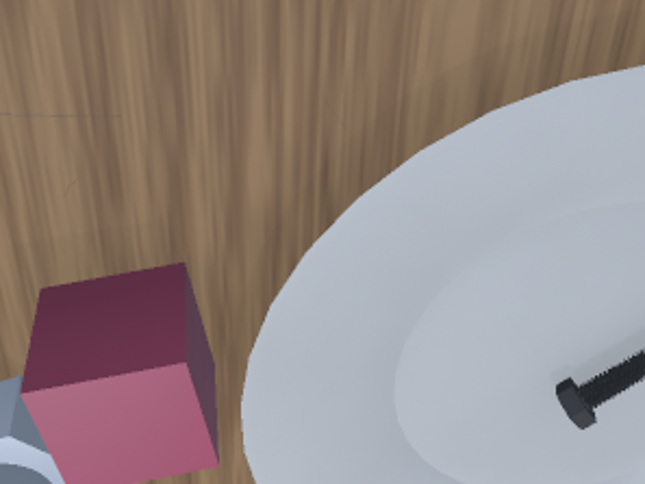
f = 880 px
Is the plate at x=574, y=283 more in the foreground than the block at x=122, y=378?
No.
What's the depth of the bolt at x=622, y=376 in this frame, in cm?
Roughly 23.9 cm.
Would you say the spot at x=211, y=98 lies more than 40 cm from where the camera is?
No.
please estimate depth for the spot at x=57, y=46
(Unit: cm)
Roughly 17.6 cm.
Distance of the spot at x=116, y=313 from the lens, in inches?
Roughly 7.8 in.
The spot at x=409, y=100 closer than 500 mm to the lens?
Yes.
